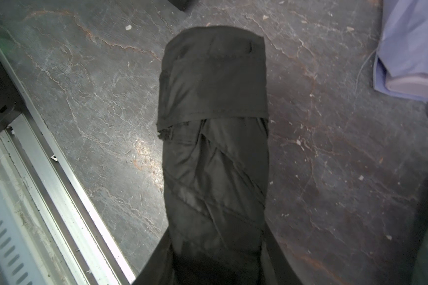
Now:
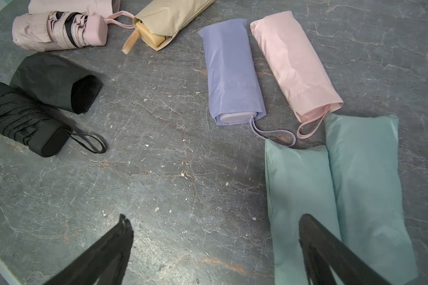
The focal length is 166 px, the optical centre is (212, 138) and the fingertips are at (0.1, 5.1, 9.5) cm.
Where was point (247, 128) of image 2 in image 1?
[418, 110]
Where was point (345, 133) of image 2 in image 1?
out of view
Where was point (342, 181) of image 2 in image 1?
out of view
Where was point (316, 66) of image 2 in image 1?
out of view
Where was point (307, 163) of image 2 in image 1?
out of view
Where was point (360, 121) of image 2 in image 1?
out of view
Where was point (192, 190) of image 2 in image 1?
[308, 168]
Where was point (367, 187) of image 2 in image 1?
out of view
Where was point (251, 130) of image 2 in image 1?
[424, 114]
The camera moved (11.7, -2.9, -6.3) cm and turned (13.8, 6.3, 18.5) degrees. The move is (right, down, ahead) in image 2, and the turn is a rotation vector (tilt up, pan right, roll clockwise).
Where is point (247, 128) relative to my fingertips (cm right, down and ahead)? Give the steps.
Same point in image 1: (418, 110)
Lens distortion: small
Corrected for the turn = (418, 110) rotated by (-13.8, -6.3, -18.5) degrees = (359, 99)
Shift in x = 359 − 247 = 112 px
Pixels from centre = 359 − 212 = 147 px
Depth = (focal length × move right − pixels from centre × move ahead) ÷ shift = (166 × 11.7 − 147 × (-6.3)) ÷ 112 = (1942.2 − (-926.1)) ÷ 112 = 2868.3 ÷ 112 = 25.6 cm
Right of the camera = (x − centre x) × depth ÷ focal length = (247 − 212) × 25.6 ÷ 166 = 5.4 cm
Down from the camera = (y − centre y) × depth ÷ focal length = (128 − 138) × 25.6 ÷ 166 = -1.5 cm
From the fingertips = (right, down, depth) − fingertips = (5.4, -1.5, 25.6) − (0.1, 5.1, 9.5) = (5.3, -6.6, 16.1) cm
Between the fingers? no
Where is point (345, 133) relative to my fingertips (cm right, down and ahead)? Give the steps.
Same point in image 1: out of view, so can't triangulate
Depth ≈ 20.5 cm
Right of the camera = (x − centre x) × depth ÷ focal length = (345 − 212) × 20.5 ÷ 166 = 16.4 cm
Down from the camera = (y − centre y) × depth ÷ focal length = (133 − 138) × 20.5 ÷ 166 = -0.6 cm
From the fingertips = (right, down, depth) − fingertips = (16.4, -0.6, 20.5) − (0.1, 5.1, 9.5) = (16.3, -5.7, 11.0) cm
Between the fingers? no
